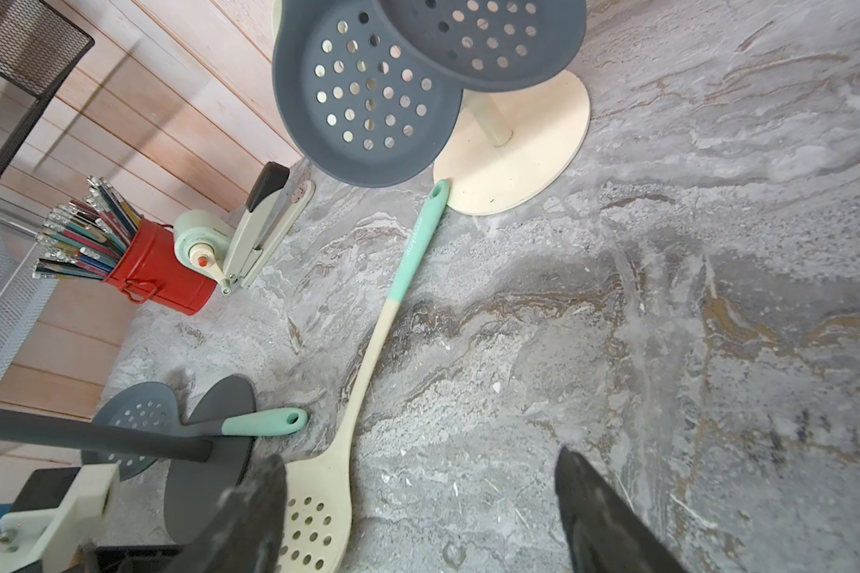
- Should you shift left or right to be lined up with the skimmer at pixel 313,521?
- Left
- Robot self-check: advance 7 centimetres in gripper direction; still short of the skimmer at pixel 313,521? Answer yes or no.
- Yes
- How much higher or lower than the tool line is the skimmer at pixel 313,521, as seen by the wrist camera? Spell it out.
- Down: nineteen centimetres
